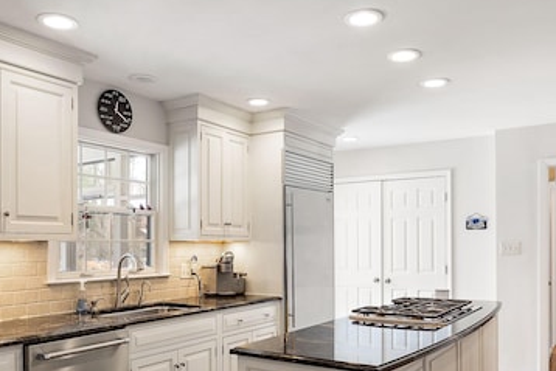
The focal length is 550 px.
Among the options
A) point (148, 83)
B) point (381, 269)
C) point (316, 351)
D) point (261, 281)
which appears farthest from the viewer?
point (381, 269)

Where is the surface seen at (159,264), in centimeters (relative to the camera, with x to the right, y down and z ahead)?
(-91, 61, 417)

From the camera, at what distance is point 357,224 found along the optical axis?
6329 mm

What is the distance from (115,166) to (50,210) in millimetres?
1019

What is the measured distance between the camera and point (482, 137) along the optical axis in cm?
569

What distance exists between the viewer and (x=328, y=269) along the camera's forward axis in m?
5.07

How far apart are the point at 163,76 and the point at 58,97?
2.50 feet

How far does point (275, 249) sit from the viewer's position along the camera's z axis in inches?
178

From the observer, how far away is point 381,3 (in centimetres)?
260

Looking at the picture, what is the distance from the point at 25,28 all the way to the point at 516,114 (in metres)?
3.83

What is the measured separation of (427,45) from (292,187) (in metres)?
1.87

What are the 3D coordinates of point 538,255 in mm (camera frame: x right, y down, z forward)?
(2396, 652, 5049)

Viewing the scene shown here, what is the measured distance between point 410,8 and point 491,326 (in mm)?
2217

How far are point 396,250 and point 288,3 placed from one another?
3998 millimetres

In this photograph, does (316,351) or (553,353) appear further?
(553,353)

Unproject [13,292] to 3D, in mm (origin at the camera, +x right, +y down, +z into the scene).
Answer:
(-1542, 627, 3145)

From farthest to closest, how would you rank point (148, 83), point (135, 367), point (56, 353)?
point (148, 83) > point (135, 367) > point (56, 353)

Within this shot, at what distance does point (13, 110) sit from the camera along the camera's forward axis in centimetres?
288

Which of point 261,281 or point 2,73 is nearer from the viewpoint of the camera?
point 2,73

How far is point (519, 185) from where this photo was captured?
205 inches

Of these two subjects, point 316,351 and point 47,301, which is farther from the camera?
point 47,301

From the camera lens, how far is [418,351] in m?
2.18

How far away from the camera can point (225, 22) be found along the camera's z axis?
2.80m
